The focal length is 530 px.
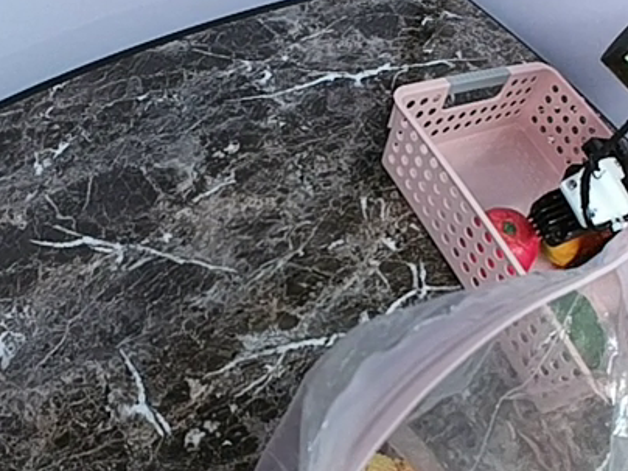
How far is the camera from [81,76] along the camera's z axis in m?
0.498

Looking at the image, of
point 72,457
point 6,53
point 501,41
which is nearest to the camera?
point 72,457

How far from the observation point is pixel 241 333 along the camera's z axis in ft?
1.260

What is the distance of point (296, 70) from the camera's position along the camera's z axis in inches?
21.60

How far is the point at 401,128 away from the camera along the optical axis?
1.406 feet

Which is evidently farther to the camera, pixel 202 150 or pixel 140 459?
pixel 202 150

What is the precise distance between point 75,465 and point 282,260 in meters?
0.220

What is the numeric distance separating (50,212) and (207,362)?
187 millimetres

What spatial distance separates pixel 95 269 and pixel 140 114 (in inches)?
6.64

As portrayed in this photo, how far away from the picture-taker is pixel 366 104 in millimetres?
536

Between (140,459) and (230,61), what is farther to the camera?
(230,61)

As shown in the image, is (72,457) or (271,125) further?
(271,125)

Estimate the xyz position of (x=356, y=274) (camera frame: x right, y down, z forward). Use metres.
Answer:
(0.034, 0.031, 0.427)

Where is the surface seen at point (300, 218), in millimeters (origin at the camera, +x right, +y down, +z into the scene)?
(-11, -14, 447)

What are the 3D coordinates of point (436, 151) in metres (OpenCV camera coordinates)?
(0.094, -0.065, 0.400)

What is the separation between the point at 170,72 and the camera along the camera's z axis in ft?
1.701

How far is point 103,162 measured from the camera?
44.5cm

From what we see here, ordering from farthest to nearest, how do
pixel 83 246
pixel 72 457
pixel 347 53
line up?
pixel 347 53 → pixel 83 246 → pixel 72 457

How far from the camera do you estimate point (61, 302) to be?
0.370 meters

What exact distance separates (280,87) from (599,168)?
0.315m

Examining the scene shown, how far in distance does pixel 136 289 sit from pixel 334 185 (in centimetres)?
19.4

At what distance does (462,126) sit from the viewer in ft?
1.683

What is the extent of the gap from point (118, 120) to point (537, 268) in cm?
40.2
